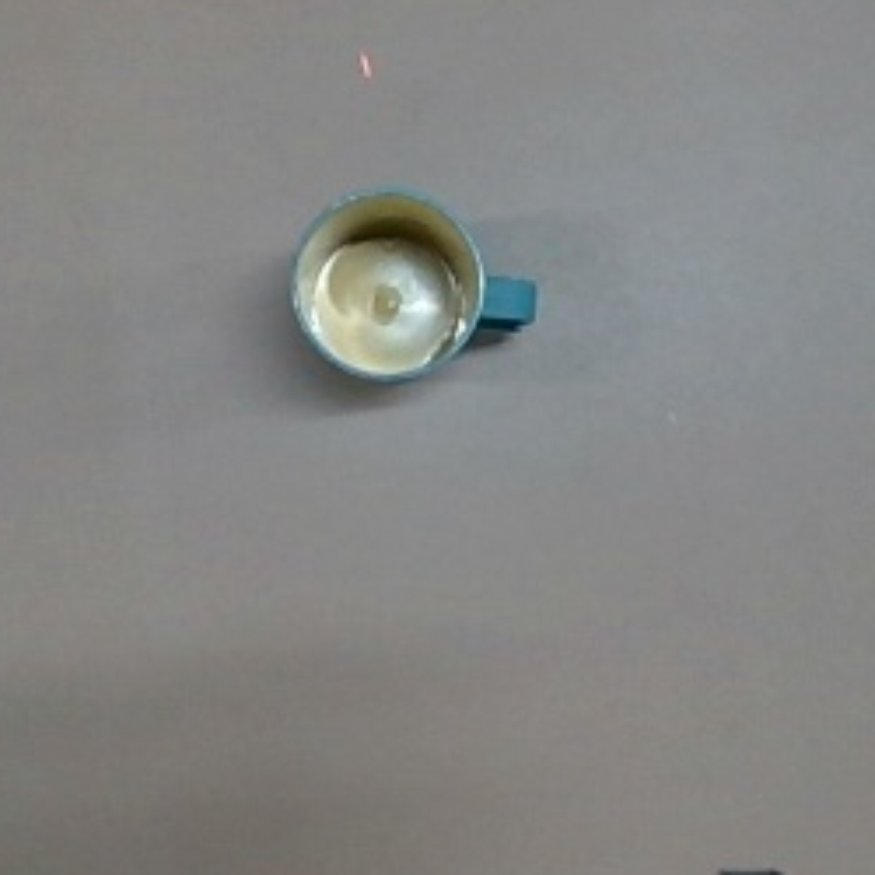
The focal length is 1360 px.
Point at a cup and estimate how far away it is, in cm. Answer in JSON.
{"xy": [393, 295], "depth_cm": 66.5}
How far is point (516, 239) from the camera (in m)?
0.68
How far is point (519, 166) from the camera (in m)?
0.68
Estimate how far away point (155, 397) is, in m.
0.68
